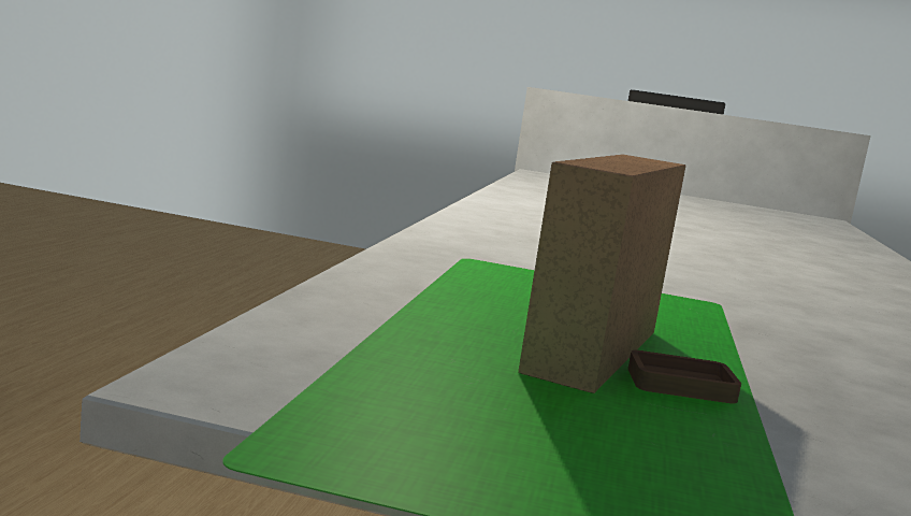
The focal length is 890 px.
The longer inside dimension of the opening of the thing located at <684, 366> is 6.4 cm.
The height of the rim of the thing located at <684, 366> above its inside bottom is 0.9 cm.
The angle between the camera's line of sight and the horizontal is 12 degrees.
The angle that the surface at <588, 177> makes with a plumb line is 0 degrees.
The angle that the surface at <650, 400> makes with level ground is 0 degrees.
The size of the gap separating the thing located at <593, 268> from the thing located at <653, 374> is 0.5 cm.
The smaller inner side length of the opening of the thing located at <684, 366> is 4.4 cm.
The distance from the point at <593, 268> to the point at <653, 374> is 9.3 cm.
